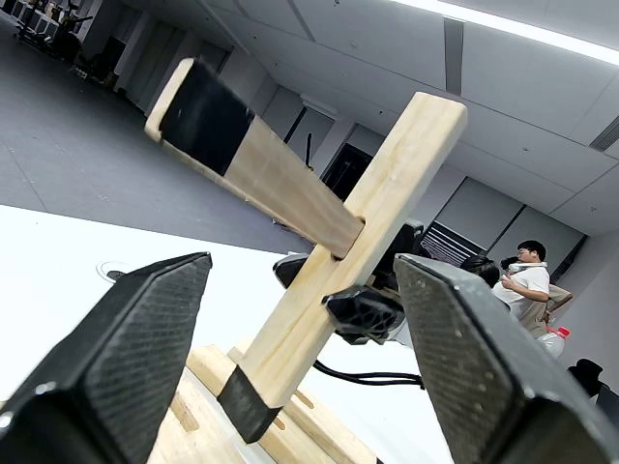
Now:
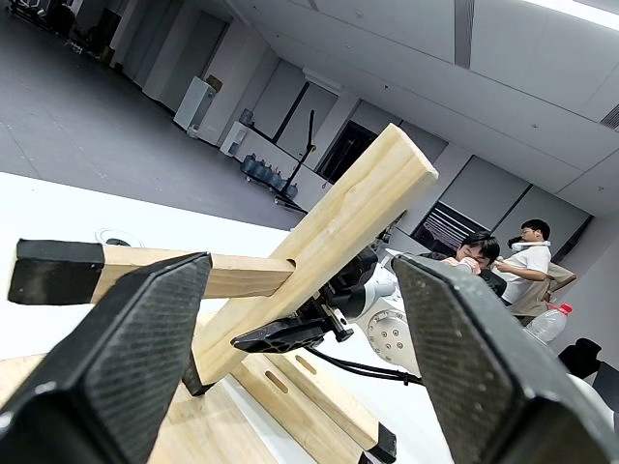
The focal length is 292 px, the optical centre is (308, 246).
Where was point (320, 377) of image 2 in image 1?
[317, 411]
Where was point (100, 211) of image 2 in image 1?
[101, 242]
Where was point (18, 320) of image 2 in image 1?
[20, 359]
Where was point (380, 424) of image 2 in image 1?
[378, 460]
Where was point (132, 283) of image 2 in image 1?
on the gripper
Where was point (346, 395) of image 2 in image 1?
[344, 430]
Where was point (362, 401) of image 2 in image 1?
[360, 434]
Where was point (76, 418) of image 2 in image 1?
on the gripper
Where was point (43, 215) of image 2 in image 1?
[45, 248]
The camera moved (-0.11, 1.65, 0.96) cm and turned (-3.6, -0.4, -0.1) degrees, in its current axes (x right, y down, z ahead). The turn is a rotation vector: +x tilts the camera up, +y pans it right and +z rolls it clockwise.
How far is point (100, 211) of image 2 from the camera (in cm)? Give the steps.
Match in image 1: (101, 242)
Lens distortion: small
With the camera's turn undone = (101, 242) rotated by (3.6, 0.4, 0.1) degrees = (103, 223)
Parallax in y = 223 - 211 = 12 px
Pixels from centre = 223 - 246 = -23 px
Depth = (focal length * move down - pixels from centre * move ahead) / parallax = (292 * 1.65 - (-23) * 0.96) / 12 = (481.8 - (-22.08)) / 12 = 503.88 / 12 = 42.0 cm
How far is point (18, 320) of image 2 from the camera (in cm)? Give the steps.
Match in image 1: (20, 359)
Lens distortion: small
With the camera's turn undone = (20, 359) rotated by (3.6, 0.4, 0.1) degrees = (30, 337)
Parallax in y = 337 - 320 = 17 px
Pixels from centre = 337 - 246 = 91 px
Depth = (focal length * move down - pixels from centre * move ahead) / parallax = (292 * 1.65 - 91 * 0.96) / 17 = (481.8 - 87.36) / 17 = 394.44 / 17 = 23.2 cm
